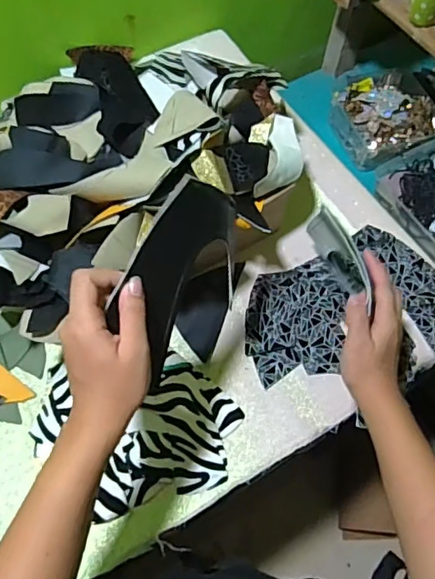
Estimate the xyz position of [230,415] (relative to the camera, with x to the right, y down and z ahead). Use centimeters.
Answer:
(1.4, 13.9, 59.2)

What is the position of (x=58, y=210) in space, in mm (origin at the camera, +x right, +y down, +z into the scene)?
(-154, -77, 523)

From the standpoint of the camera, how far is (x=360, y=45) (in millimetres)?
1026

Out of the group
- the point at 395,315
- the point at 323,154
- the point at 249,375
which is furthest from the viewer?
the point at 323,154

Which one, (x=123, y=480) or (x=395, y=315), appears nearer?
(x=395, y=315)

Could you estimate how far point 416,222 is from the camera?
31.81 inches

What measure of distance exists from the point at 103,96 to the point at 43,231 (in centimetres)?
16.5

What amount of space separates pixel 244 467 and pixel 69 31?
598 millimetres

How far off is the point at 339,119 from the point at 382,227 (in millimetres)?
328

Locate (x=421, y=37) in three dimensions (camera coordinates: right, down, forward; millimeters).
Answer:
(279, -345, 726)

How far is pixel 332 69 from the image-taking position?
100.4 centimetres

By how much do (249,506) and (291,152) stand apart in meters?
1.501

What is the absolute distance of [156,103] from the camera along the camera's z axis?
0.595 m

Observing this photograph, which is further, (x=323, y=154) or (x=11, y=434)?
(x=323, y=154)

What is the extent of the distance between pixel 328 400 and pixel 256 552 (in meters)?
1.373

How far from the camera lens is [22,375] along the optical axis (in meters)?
0.605

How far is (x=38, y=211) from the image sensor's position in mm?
521

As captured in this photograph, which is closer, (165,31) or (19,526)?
(19,526)

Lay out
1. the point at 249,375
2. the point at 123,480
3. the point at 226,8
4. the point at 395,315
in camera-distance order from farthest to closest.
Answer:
the point at 226,8
the point at 249,375
the point at 123,480
the point at 395,315

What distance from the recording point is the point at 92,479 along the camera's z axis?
1.193 feet

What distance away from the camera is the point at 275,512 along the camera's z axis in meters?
1.762

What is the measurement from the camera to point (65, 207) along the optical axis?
52.4 centimetres

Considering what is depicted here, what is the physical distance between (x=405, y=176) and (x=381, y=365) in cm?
46.9
